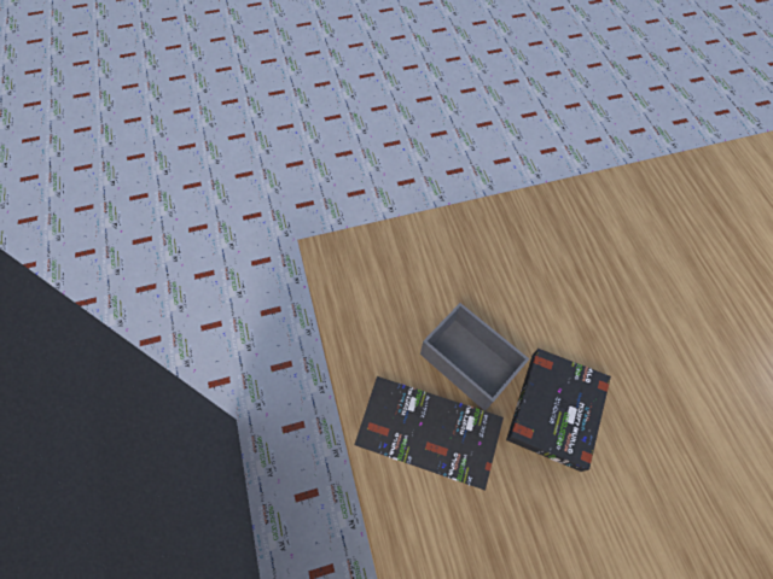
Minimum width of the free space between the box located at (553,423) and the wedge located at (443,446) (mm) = 9 mm
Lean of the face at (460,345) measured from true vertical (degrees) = 90°
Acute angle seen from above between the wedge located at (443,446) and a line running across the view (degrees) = 18°
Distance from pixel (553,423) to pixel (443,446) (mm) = 112 mm
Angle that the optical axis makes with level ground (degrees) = 64°
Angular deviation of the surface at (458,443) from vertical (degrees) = 81°
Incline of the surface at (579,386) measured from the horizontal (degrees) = 0°
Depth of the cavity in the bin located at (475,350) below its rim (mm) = 40 mm
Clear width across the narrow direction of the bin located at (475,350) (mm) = 55 mm
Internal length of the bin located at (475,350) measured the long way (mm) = 86 mm
